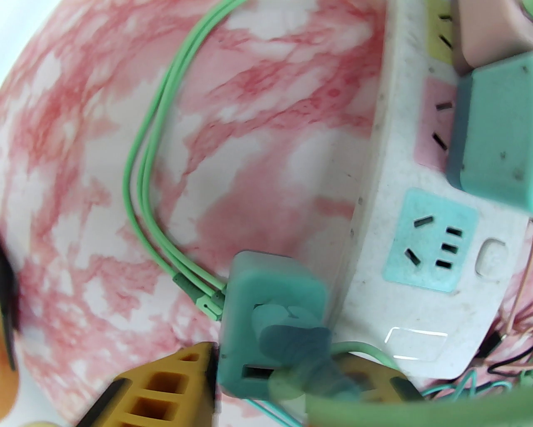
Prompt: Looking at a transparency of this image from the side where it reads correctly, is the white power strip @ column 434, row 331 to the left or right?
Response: right

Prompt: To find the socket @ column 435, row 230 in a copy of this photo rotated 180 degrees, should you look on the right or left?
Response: left

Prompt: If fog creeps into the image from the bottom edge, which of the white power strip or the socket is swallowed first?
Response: the white power strip

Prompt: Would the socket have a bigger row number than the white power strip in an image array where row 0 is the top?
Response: no

